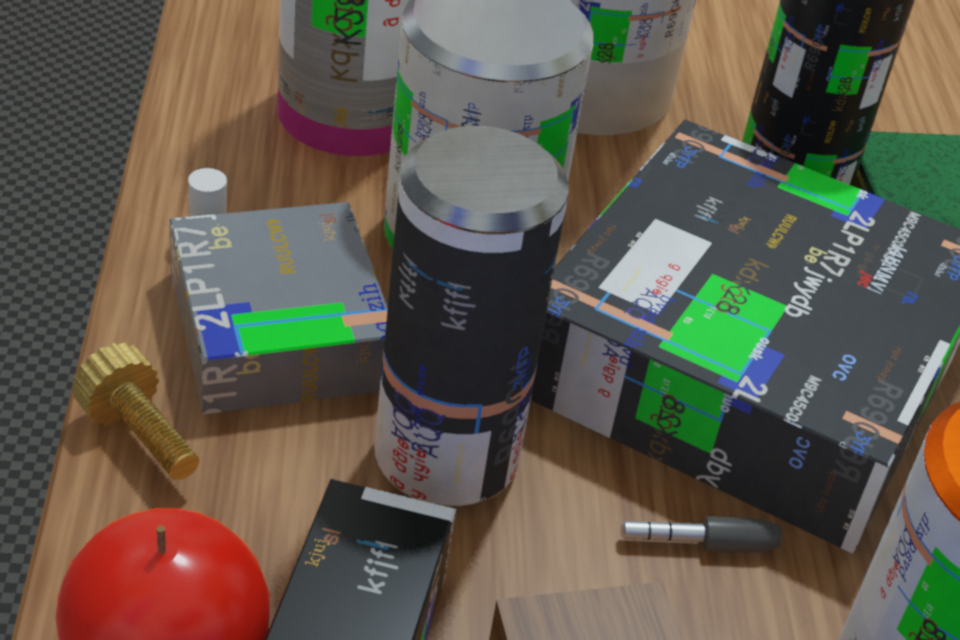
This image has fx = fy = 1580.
- larger camera distance pixel (588, 28) or the can at (466, 311): Pixel (588, 28)
- dist the box at (278, 306) to the can at (466, 311): 11.7 centimetres
- depth gap the box at (278, 306) vs pixel (429, 584): 9.9 centimetres
